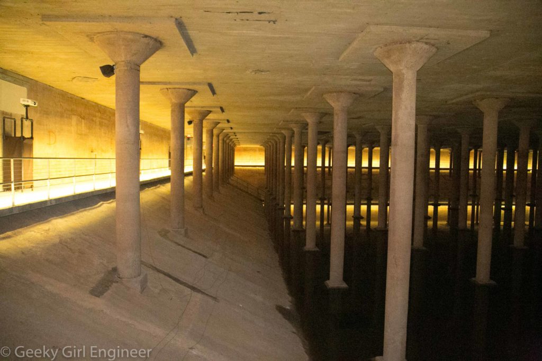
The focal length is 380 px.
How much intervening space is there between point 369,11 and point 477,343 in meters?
7.71

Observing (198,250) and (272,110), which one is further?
(272,110)

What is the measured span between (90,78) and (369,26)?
30.3 feet

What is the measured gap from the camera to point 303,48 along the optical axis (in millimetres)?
7742

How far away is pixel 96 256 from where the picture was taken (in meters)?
8.14

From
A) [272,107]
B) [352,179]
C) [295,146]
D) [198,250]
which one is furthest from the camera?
[352,179]

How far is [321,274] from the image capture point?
44.8ft

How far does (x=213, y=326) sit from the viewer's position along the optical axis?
24.9 feet

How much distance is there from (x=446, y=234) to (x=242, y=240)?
41.6 feet

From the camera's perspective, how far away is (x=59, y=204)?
10.8 m

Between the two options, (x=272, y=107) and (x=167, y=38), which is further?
(x=272, y=107)

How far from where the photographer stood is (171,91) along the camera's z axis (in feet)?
41.2

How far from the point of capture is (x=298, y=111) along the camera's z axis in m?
16.8

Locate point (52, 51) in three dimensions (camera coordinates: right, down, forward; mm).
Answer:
(-5085, -3000, 8844)

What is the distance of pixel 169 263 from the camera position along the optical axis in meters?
9.98

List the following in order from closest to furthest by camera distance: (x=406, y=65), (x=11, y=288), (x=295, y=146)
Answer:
1. (x=11, y=288)
2. (x=406, y=65)
3. (x=295, y=146)

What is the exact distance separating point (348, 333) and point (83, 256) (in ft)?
20.5

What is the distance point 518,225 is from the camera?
18.0 meters

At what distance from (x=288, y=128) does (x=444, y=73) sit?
15.3 metres

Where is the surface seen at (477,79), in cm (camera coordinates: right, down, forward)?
(559, -275, 1030)

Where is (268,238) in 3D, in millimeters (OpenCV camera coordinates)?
(-122, 2994, 19578)

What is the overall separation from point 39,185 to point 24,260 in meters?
8.16

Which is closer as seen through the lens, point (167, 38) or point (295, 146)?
point (167, 38)
